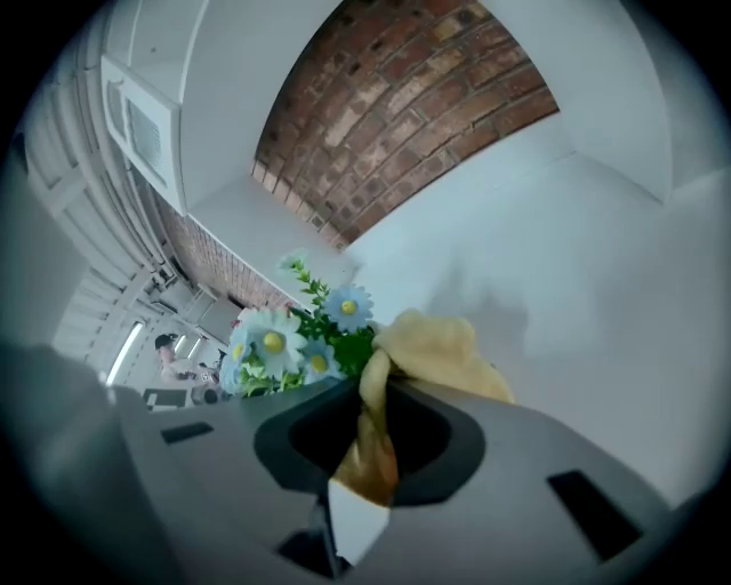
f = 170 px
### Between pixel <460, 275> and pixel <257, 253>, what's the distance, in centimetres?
approx. 48.2 cm

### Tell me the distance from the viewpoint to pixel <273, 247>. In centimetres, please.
approx. 45.1 cm

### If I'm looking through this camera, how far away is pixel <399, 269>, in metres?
approx. 0.388 m

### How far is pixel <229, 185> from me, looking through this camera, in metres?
approx. 0.387 m

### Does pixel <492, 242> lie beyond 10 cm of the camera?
yes

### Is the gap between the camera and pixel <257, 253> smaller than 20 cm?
no

